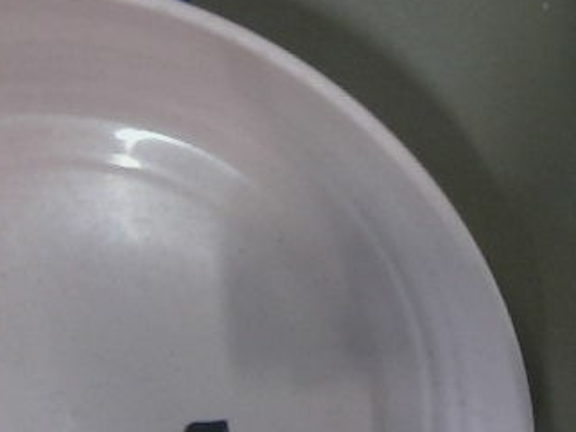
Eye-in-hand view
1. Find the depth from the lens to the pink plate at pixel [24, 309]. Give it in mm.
190 mm.
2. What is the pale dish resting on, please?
The pale dish is resting on a plain grey-green surface.
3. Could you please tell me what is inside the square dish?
The dish is actually round rather than square, and only a small dark object is visible within its outline, at the bottom of the photo.
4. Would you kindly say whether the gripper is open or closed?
I can't tell whether the gripper is open or closed, because it can't be clearly seen in the photo.
